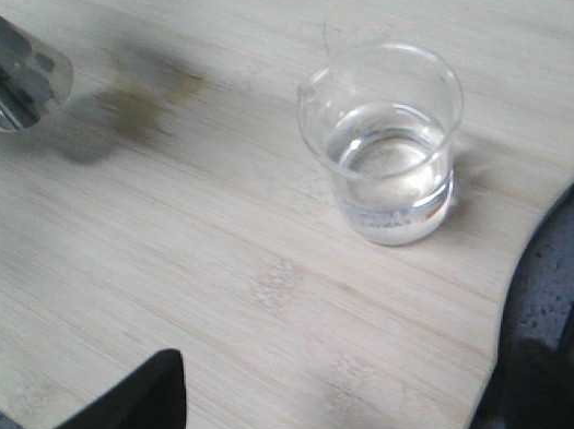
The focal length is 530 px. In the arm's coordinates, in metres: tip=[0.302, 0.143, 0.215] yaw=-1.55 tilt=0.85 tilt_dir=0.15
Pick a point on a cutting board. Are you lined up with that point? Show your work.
Cutting board: pixel (167, 216)
Spot straight below the gripper: (385, 426)
Gap right in the image: about -0.084 m
Gap up in the image: about 0.086 m
Image right, in the arm's axes = (cos(yaw), sin(yaw)) = (cos(-1.55), sin(-1.55)) = (0.021, -1.000)
Image up, in the arm's axes = (-sin(yaw), cos(yaw)) = (1.000, 0.021)
Move = gap right * image right + gap up * image up = -0.084 * (0.021, -1.000) + 0.086 * (1.000, 0.021) = (0.084, 0.086) m
New position = tip + move = (0.302, 0.143) + (0.084, 0.086) = (0.386, 0.229) m
Distance to move = sqrt(0.084^2 + 0.086^2) = 0.120 m
Lined up (within 0.02 m)? 0.120 >= 0.02, so no
